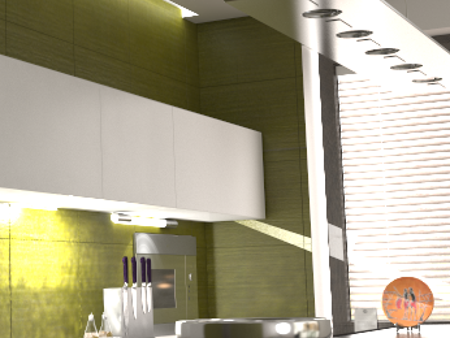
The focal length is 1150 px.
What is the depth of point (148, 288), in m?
4.91
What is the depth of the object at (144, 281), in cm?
487.4
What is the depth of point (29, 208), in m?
4.44
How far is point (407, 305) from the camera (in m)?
4.05
